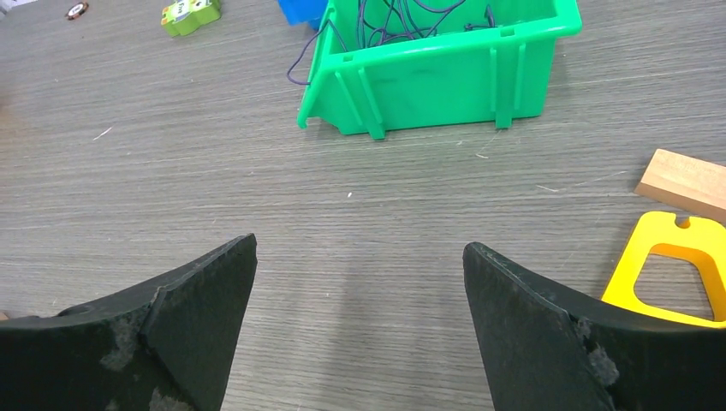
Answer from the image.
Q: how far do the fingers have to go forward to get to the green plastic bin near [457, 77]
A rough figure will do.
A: 12 centimetres ahead.
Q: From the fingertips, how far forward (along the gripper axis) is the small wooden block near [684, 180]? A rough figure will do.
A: Roughly 5 centimetres ahead of the tips.
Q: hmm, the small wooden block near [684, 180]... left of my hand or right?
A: Right, I think.
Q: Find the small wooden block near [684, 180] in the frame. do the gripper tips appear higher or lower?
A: In the frame, the gripper tips appear lower than the small wooden block near [684, 180].
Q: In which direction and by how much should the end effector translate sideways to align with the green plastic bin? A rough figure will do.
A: About 6 centimetres to the right.
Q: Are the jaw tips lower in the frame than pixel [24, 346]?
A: No.
